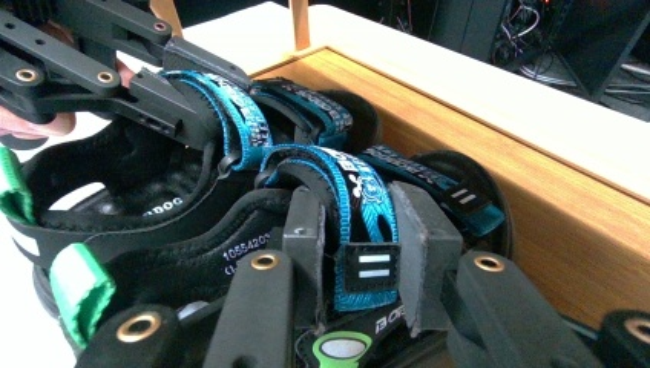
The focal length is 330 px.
Distance from camera: which is greater, the surface at column 443, row 25 or the surface at column 613, row 195?

the surface at column 443, row 25

From this vantage point, how far off is the surface at column 595, row 308? No need to be exact.

17 centimeters

Which sits further from the lens, the surface at column 184, row 147 or the surface at column 52, row 175?

the surface at column 184, row 147

Give the depth of the surface at column 299, row 62 relative to the camera. No need to be exact.

37 centimeters

Depth estimate for the surface at column 128, row 89, please. No need to be exact.

14 centimeters

